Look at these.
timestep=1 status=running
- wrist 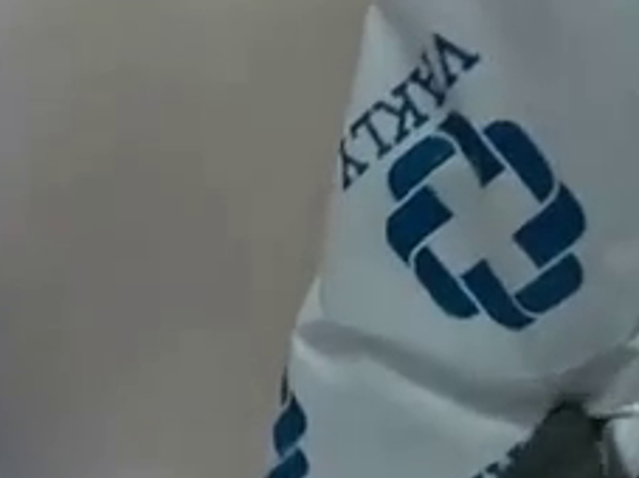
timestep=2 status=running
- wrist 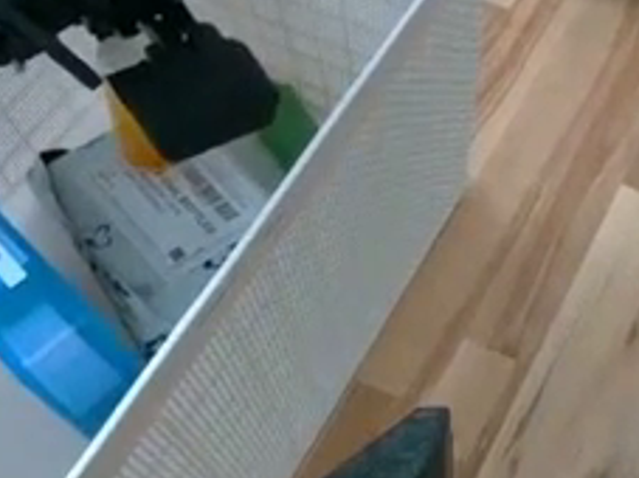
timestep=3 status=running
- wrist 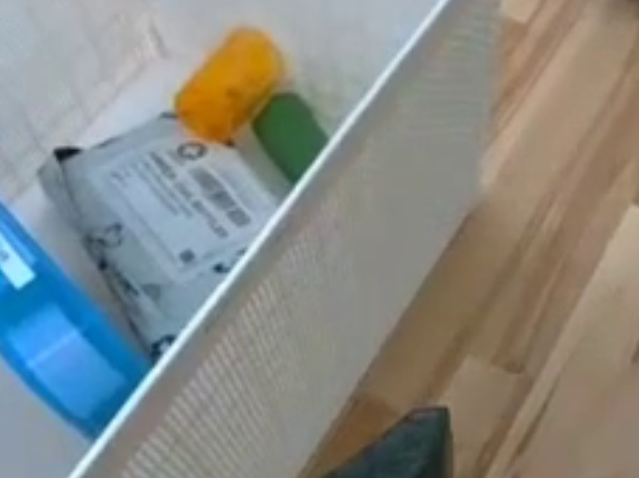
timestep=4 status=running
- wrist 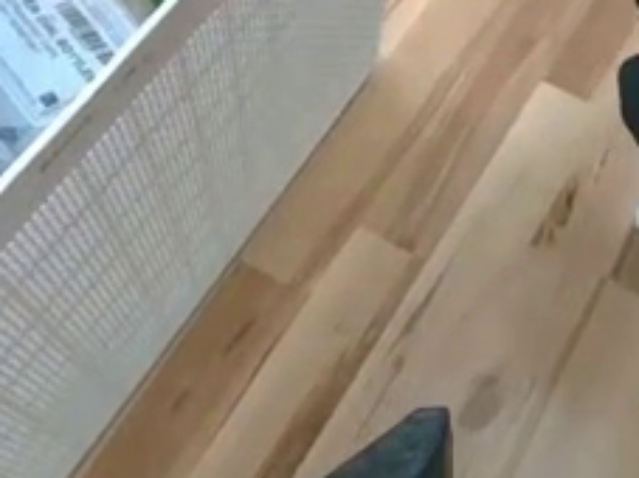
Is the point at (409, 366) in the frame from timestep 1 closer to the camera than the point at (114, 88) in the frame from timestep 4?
yep
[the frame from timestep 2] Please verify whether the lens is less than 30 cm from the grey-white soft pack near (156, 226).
nope
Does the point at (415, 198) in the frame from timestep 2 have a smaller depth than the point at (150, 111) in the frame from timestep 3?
yep
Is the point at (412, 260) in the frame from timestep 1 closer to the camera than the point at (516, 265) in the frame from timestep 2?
yep
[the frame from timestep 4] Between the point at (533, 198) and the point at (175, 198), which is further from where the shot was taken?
point at (533, 198)
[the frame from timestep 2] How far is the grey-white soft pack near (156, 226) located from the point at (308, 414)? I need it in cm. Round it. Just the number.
15
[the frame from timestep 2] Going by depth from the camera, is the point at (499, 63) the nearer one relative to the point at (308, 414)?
nope
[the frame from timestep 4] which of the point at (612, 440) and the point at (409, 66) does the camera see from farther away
point at (409, 66)
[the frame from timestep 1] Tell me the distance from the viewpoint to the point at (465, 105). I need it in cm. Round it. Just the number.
11
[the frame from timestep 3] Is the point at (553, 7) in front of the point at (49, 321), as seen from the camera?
nope
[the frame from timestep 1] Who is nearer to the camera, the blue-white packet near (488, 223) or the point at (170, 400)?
blue-white packet near (488, 223)
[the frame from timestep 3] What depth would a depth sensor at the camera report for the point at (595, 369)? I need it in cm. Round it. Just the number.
51
